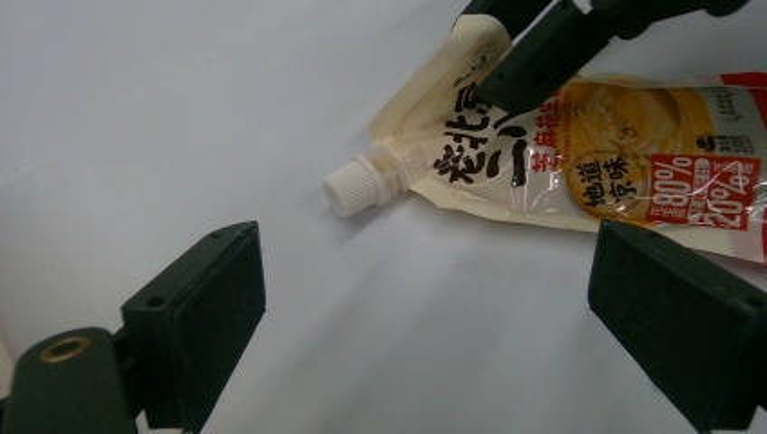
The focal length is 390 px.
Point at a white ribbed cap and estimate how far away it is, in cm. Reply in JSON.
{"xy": [353, 185], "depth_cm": 14.2}
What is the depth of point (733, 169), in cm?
13.1
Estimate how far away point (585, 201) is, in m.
0.137
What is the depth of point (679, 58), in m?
0.182
